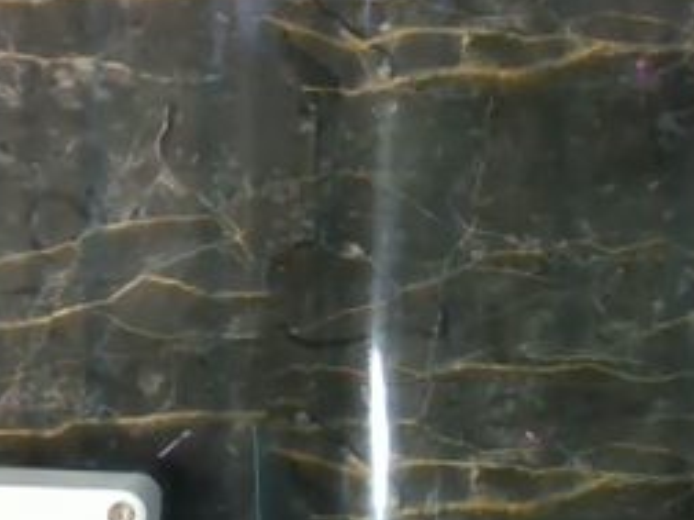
What depth would a depth sensor at the camera report for pixel x=183, y=350?
(A) 10.1 inches
(B) 16.5 inches

(B) 16.5 inches

Camera-to-pixel x=232, y=290 range?
(A) 10.0 inches
(B) 16.5 inches

(B) 16.5 inches

Determine the distance from pixel x=183, y=350 to pixel x=320, y=488.
(A) 5.7 inches
(B) 3.8 inches
(C) 8.4 inches
(D) 2.6 inches

(D) 2.6 inches

Find the depth of pixel x=442, y=436.
(A) 16.4 inches
(B) 10.0 inches
(C) 3.7 inches
(D) 6.1 inches

(A) 16.4 inches

Check: pixel x=17, y=246 nearer than 38 inches to camera?
(A) No
(B) Yes

(B) Yes

Work out how far pixel x=122, y=271 is from pixel x=582, y=394.
(A) 3.5 inches
(B) 6.3 inches

(B) 6.3 inches

